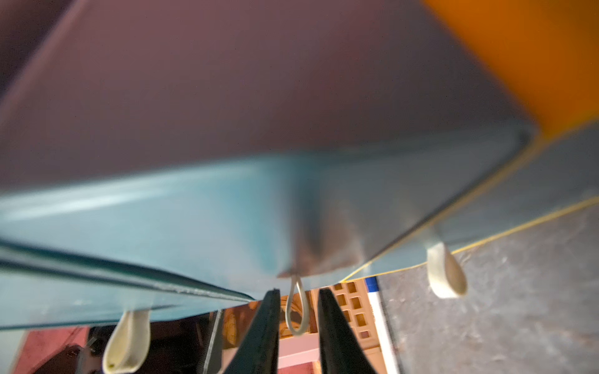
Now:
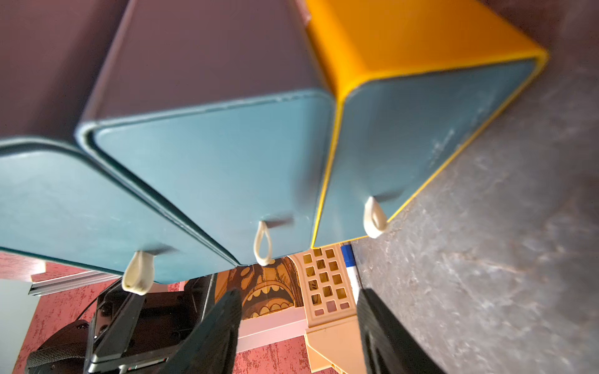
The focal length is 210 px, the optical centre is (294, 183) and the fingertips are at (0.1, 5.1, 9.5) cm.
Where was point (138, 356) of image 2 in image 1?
out of view
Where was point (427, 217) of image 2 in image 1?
[509, 268]
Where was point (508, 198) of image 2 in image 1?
out of view
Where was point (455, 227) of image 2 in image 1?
[568, 296]
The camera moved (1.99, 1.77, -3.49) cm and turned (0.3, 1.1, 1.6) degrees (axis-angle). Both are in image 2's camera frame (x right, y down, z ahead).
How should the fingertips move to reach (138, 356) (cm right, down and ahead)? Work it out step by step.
In image 1: out of view, so can't triangulate
Estimated depth ≈ 19.0 cm
Right of the camera ≈ -14.2 cm
Down from the camera ≈ 14.7 cm
From the fingertips = (right, down, depth) - fingertips = (-14.2, 14.7, 19.0) - (0.1, 5.1, 9.5) = (-14.3, 9.6, 9.5) cm
Is that point where the fingertips would close? no
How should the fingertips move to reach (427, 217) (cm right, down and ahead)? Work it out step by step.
In image 1: (509, 268)
Lens distortion: small
With the camera's turn undone = (509, 268) rotated by (-0.3, -1.1, -1.6) degrees = (504, 262)
Parallax in x = 504 - 427 = 77 px
Pixels from centre = 504 - 294 = 210 px
Depth = (focal length * move right - pixels from centre * move ahead) / parallax = (210 * 1.99 - 210 * (-3.49)) / 77 = (417.9 - (-732.9)) / 77 = 1150.8 / 77 = 14.9 cm
Right of the camera ≈ 9.4 cm
Down from the camera ≈ 2.2 cm
From the fingertips = (right, down, depth) - fingertips = (9.4, 2.2, 14.9) - (0.1, 5.1, 9.5) = (9.3, -2.9, 5.4) cm
Is that point where the fingertips would close? no
